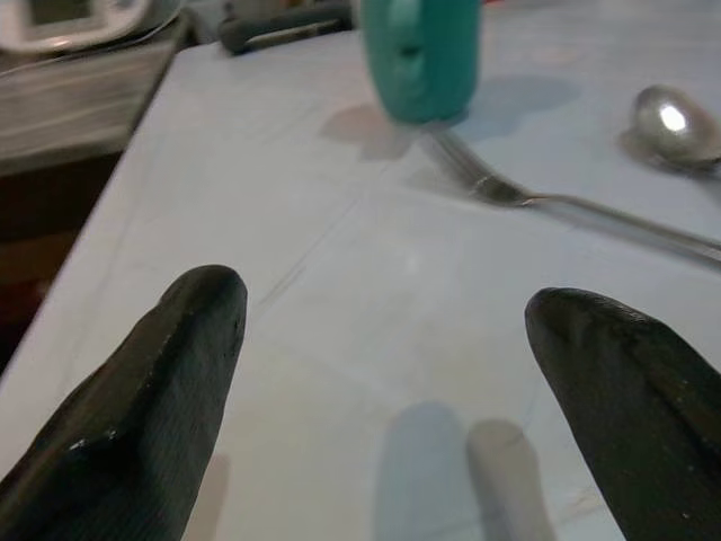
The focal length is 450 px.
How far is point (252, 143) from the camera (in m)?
0.343
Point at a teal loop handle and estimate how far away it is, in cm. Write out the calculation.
Pixel: (407, 30)
Opposite edges: (393, 50), (423, 48)
Span in the image = sqrt((423 - 393)^2 + (50 - 48)^2) = 30 px
Physical span ≈ 1.7 cm
Depth = focal length * physical span / span in the image = 450 * 1.7 / 30 = 25.5 cm
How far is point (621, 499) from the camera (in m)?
0.072
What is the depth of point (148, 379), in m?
0.062
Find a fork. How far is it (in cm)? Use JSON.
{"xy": [489, 185], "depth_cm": 23.3}
